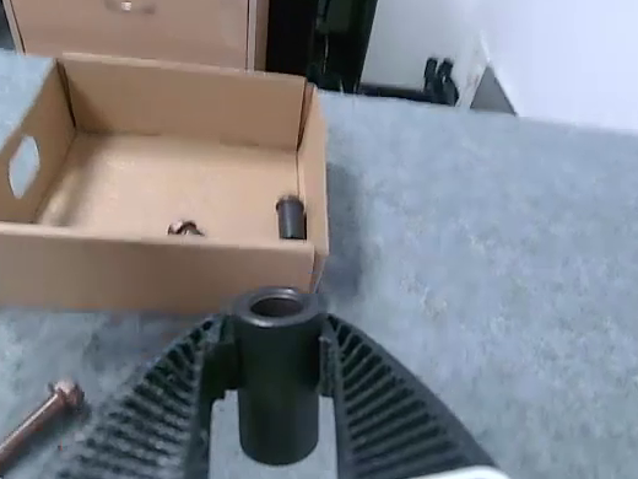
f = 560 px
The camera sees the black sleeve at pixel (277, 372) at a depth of 12.2 cm.
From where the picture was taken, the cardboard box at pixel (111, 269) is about 29.8 cm away.
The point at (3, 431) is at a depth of 26.8 cm.
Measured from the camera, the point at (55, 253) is 28.7 cm away.
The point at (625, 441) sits 28.9 cm from the camera.
